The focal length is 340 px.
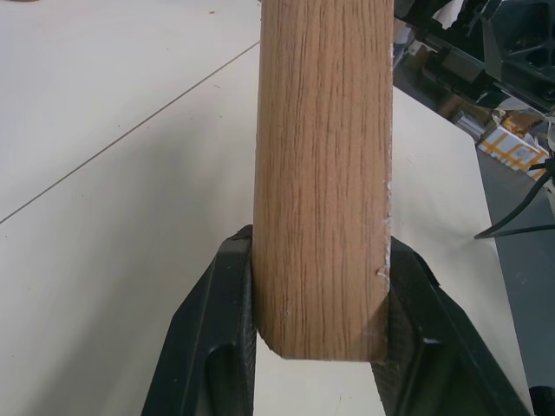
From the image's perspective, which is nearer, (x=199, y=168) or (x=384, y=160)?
(x=384, y=160)

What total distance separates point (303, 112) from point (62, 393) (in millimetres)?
157

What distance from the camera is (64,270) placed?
176 millimetres

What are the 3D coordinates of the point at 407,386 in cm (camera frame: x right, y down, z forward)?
(2.4, 3.3, 6.3)

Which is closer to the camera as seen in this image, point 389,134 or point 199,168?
point 389,134

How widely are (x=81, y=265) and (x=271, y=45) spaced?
15.9cm

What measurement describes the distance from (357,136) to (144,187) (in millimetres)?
186

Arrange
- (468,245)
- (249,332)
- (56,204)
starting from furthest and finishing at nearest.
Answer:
1. (468,245)
2. (56,204)
3. (249,332)

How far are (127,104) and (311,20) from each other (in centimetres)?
23.3

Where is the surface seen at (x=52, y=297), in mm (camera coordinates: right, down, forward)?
(-110, 43, 166)

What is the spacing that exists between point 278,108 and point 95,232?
16.1cm

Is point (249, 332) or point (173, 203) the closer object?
point (249, 332)

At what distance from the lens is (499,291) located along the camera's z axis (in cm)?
33.5

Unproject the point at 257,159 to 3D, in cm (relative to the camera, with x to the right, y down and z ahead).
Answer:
(-0.5, -1.2, 8.4)

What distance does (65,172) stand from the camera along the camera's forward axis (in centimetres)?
21.1

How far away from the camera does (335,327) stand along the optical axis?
71mm

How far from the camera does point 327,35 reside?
7.8 centimetres

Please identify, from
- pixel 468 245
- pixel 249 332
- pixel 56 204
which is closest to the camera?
pixel 249 332

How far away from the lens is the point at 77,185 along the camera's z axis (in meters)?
0.21

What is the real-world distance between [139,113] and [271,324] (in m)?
0.24

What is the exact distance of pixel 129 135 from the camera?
0.823ft

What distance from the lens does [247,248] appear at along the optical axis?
8.4cm

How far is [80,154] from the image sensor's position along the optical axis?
0.22m
